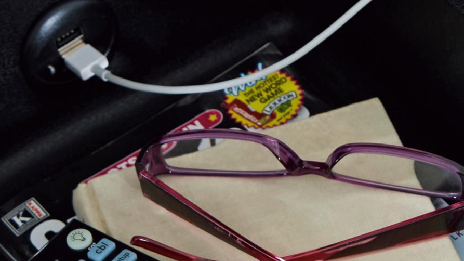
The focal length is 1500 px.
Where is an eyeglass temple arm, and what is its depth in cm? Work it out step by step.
Position in the image: (335, 249)
Edges: (138, 246), (458, 225)
Size in the image = √((458 - 138)² + (246 - 225)²) = 321 px
True size ≈ 13.2 cm
Distance from the camera = focal length × true size / size in the image = 1500 × 13.2 / 321 = 61.7 cm
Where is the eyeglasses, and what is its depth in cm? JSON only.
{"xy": [290, 165], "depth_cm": 63.6}
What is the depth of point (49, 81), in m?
0.686
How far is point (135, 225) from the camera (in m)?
0.629
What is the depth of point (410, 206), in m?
0.629
